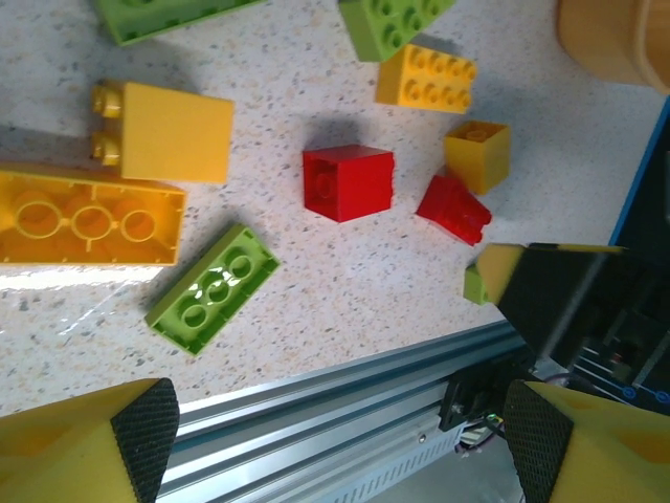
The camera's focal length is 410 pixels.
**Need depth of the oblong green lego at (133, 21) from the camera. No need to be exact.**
14 cm from the camera.

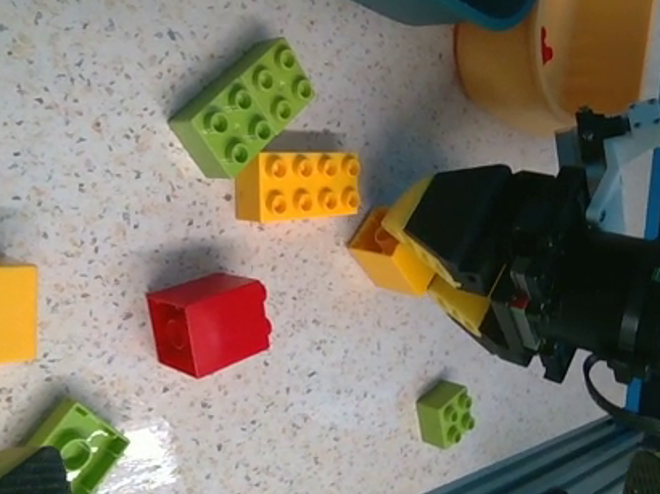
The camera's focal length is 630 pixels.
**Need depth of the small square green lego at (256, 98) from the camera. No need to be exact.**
27 cm from the camera.

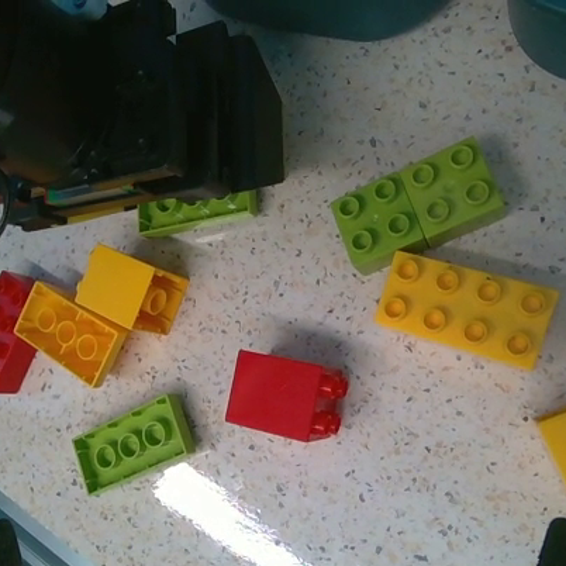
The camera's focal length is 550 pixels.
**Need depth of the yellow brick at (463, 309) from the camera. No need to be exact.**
21 cm from the camera.

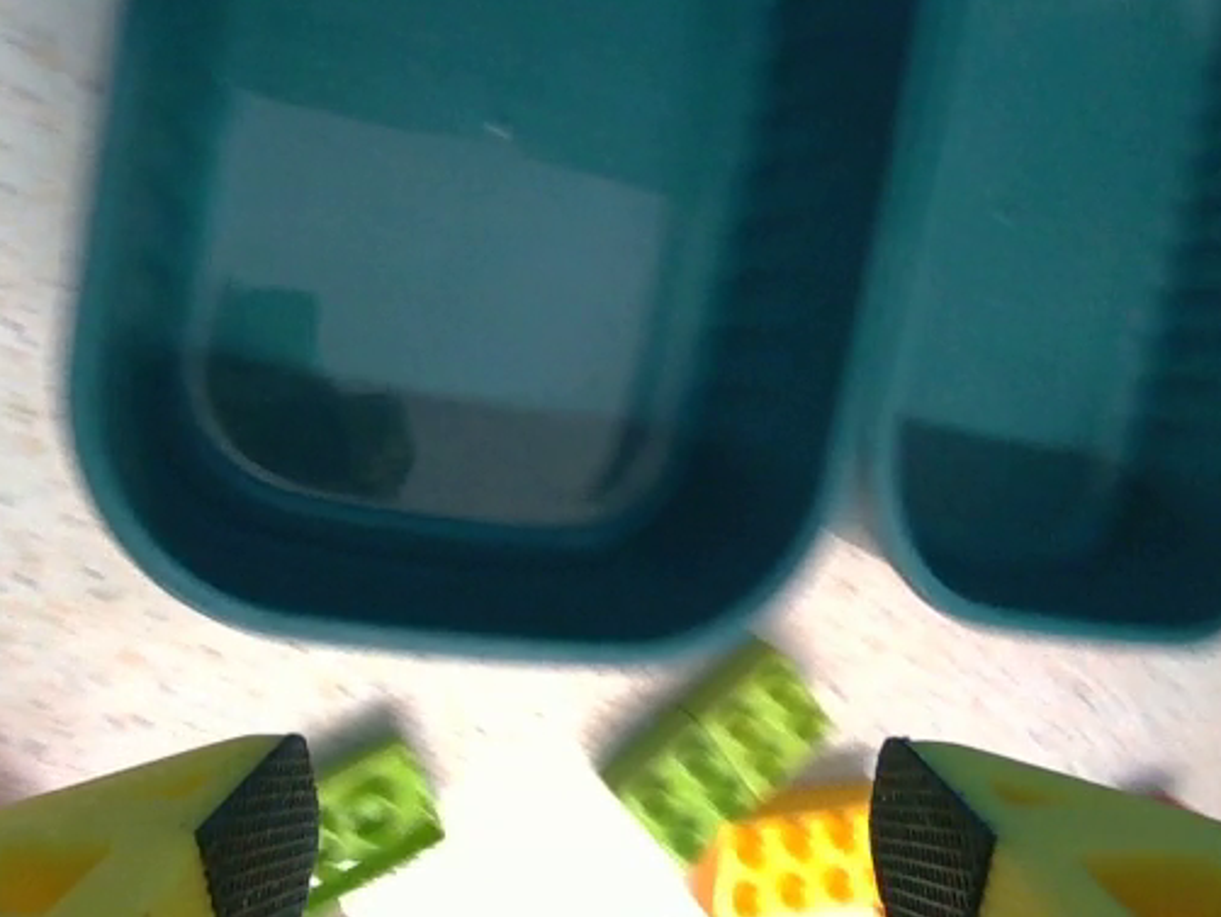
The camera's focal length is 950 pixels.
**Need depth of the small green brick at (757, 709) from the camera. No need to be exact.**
27 cm from the camera.

